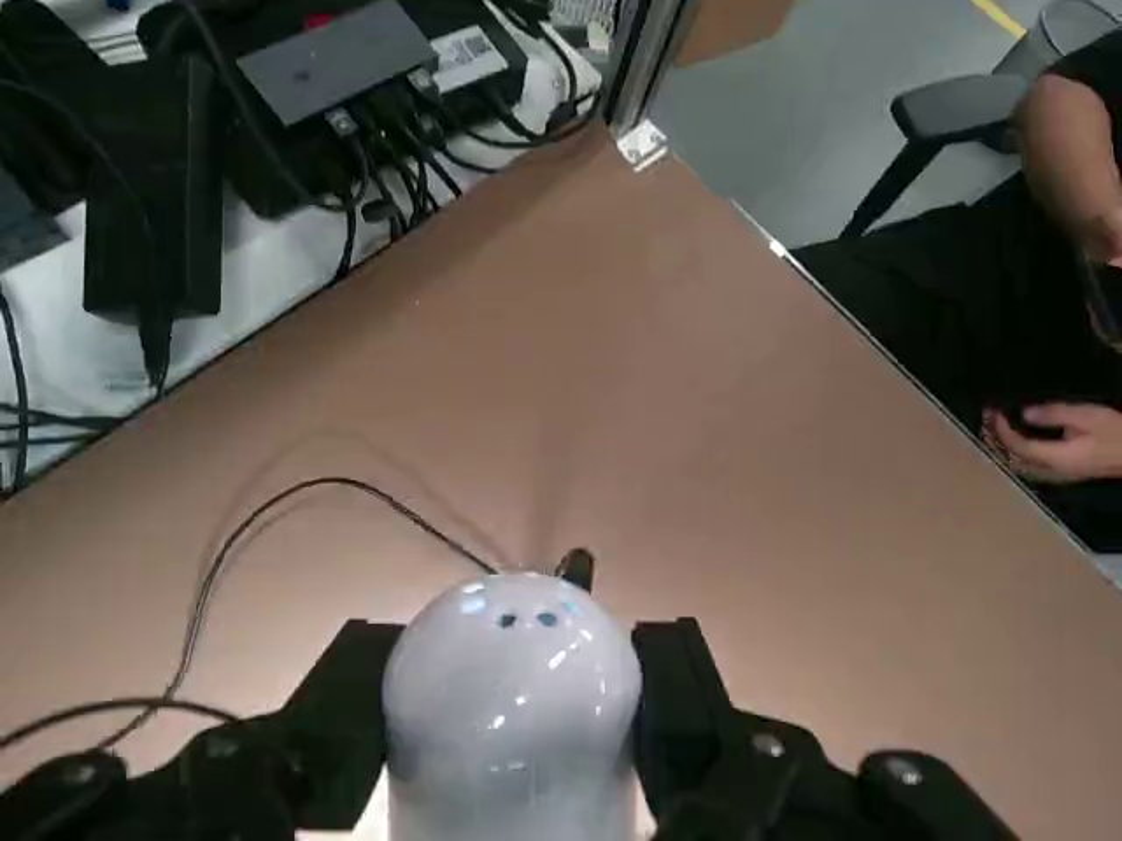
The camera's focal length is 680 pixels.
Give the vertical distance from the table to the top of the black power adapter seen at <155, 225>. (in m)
0.079 m
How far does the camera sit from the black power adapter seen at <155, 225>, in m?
0.462 m
